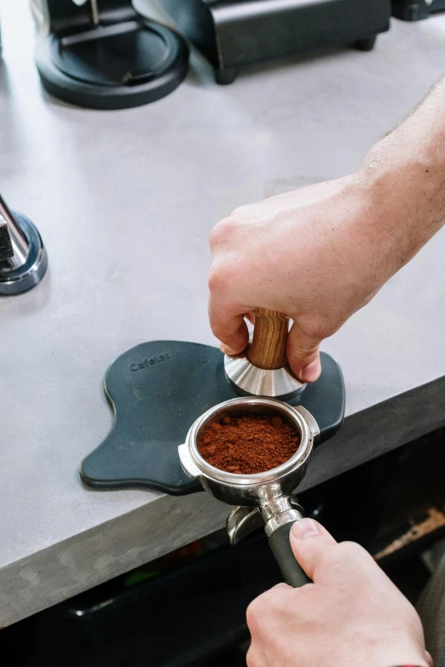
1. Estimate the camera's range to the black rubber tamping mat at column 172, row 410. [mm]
641
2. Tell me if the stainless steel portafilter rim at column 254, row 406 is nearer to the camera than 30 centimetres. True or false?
false
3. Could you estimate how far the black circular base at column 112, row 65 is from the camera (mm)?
907
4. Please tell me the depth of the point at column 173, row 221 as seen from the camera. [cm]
79.2
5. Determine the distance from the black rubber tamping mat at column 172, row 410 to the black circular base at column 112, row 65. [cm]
41.5
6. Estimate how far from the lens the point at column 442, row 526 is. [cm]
97.4
